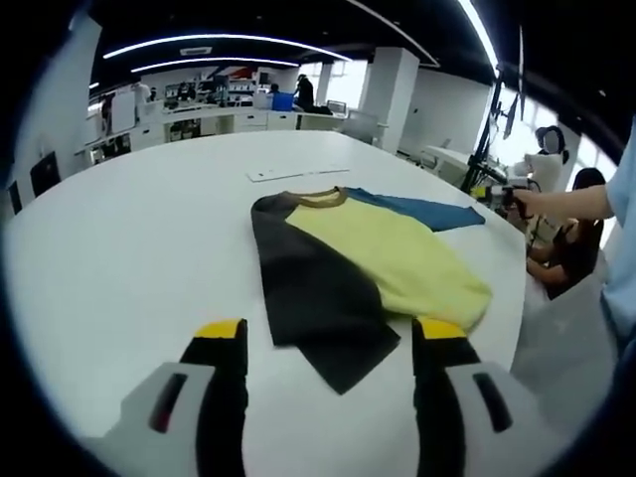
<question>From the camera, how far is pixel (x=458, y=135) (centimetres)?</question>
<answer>Its depth is about 374.2 centimetres.</answer>
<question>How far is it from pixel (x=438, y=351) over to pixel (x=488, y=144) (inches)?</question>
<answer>Approximately 39.5 inches.</answer>
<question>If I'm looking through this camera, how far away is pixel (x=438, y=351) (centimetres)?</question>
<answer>The camera is 7.2 centimetres from pixel (x=438, y=351).</answer>
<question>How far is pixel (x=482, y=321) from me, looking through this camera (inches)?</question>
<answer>It's about 8.5 inches away.</answer>
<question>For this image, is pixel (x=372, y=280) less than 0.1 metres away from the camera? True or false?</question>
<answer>False</answer>
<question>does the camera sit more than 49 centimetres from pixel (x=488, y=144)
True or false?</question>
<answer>True</answer>
